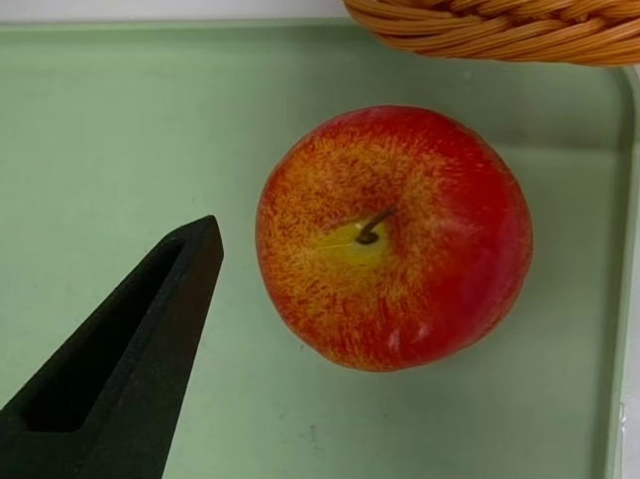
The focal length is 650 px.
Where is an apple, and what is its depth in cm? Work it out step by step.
Location: (393, 227)
Opposite edges: (266, 289), (516, 183)
Apparent size = sqrt((516 - 266)^2 + (289 - 183)^2) = 272 px
True size ≈ 7.5 cm
Depth = focal length * true size / apparent size = 650 * 7.5 / 272 = 17.9 cm
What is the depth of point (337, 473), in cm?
24.3
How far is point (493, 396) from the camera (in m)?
0.229
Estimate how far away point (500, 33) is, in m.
0.145
